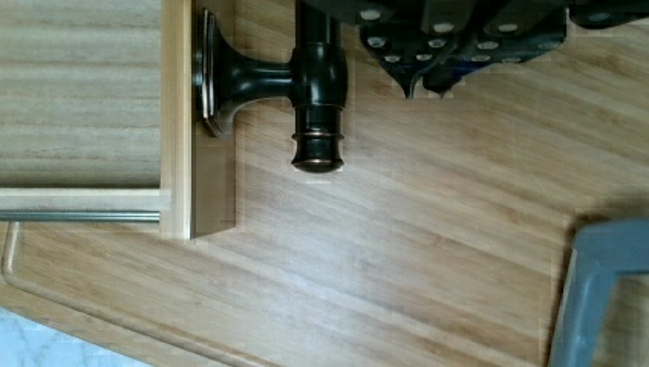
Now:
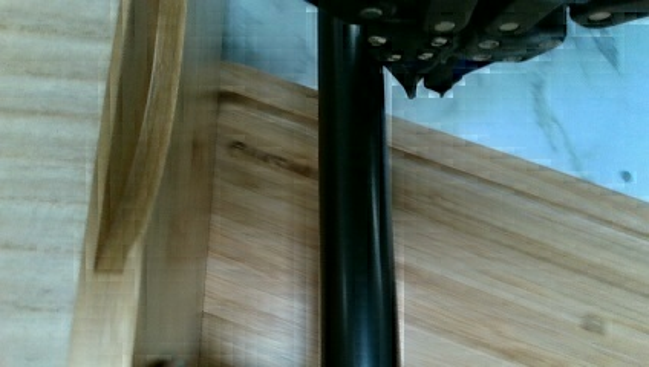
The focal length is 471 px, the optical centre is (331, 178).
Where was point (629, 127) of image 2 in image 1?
out of view
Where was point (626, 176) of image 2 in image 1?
out of view
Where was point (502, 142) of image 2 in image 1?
out of view
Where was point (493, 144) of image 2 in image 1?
out of view
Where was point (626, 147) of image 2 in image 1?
out of view
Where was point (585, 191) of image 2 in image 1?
out of view
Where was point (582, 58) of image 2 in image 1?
out of view
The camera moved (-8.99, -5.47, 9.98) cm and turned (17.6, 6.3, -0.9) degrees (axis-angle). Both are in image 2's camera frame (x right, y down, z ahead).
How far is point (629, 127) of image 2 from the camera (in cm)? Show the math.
Same point in image 1: out of view, so can't triangulate
Estimated depth ~ 24.3 cm
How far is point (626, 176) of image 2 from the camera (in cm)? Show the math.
Same point in image 1: out of view, so can't triangulate
Estimated depth ~ 23.3 cm
